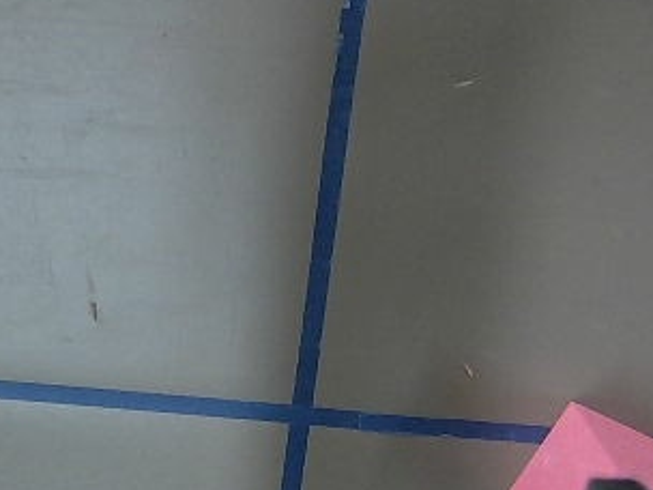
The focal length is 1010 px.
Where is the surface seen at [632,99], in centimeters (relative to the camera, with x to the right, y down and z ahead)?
(13.0, -6.2, 44.8)

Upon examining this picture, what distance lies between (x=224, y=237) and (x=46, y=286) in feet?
0.283

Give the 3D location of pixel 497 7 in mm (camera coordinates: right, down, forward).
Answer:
(70, -99, 432)

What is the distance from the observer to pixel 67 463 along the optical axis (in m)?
0.483

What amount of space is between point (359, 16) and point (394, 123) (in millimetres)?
49

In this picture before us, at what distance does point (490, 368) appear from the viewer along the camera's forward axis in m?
0.484

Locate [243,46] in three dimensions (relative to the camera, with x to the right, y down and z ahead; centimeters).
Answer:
(-3.5, -8.5, 42.8)

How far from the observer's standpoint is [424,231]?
46.0 centimetres

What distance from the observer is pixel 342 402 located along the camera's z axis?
0.484 meters

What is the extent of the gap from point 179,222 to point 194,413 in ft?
0.317

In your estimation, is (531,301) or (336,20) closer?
(336,20)

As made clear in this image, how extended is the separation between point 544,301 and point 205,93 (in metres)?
0.182

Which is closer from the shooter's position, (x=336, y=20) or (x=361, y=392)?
(x=336, y=20)

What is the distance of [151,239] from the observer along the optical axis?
1.480 feet

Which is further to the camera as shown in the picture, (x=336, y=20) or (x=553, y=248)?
(x=553, y=248)

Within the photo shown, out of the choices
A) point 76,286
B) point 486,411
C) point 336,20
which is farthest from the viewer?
point 486,411

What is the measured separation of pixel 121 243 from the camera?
17.74 inches

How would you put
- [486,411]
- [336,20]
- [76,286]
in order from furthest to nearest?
1. [486,411]
2. [76,286]
3. [336,20]

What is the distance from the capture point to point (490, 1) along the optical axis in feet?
1.412

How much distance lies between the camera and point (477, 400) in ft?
1.604

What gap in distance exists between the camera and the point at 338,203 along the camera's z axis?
0.453 meters

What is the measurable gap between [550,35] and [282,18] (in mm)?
113
